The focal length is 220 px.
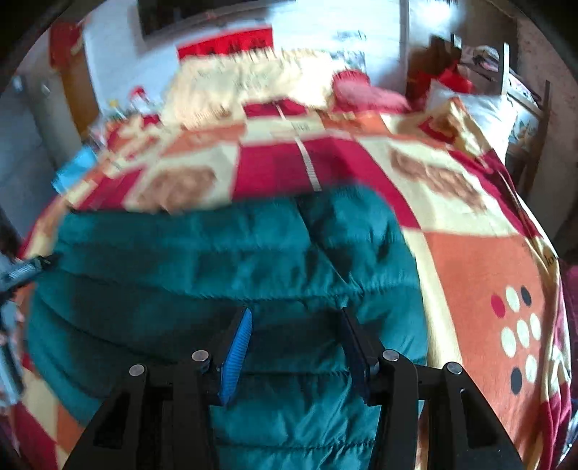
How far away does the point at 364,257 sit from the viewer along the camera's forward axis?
0.141 m

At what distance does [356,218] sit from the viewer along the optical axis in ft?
0.505

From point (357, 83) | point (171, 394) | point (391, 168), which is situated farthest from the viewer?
point (357, 83)

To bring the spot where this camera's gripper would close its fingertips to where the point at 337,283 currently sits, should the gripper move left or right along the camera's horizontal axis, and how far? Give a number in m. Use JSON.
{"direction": "right", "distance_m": 0.027}

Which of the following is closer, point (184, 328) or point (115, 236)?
point (184, 328)

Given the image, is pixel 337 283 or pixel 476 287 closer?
pixel 337 283

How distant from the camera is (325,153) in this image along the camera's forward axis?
400 mm

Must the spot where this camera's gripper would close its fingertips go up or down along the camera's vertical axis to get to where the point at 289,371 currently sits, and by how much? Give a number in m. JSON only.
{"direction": "down", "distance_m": 0.024}

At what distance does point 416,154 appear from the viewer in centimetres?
39.9

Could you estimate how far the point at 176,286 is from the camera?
0.139 m

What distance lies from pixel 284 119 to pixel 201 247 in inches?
29.00

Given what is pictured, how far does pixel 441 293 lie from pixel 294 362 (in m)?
0.193

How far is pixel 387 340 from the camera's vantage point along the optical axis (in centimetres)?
11.3

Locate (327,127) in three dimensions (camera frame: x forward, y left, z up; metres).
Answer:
(0.625, -0.118, 0.417)

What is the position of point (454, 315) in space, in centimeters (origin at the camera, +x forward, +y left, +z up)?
(18.8, -17.7, -6.4)

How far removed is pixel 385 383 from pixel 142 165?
0.691 m

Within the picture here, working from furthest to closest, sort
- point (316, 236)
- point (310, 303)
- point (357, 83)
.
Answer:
1. point (357, 83)
2. point (316, 236)
3. point (310, 303)

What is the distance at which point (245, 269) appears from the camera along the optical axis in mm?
144

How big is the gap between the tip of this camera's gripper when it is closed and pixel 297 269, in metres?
0.031

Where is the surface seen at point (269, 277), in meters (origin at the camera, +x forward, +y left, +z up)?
(0.140, 0.014, -0.013)

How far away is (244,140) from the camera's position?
1.647 feet

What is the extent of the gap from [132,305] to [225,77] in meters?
0.988

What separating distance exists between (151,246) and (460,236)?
375mm

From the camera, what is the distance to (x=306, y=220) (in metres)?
0.161

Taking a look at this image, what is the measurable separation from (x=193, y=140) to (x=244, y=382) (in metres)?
0.738

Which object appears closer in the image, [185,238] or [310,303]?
[310,303]

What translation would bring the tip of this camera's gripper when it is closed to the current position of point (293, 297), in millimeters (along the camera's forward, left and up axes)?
(4, 0, 12)
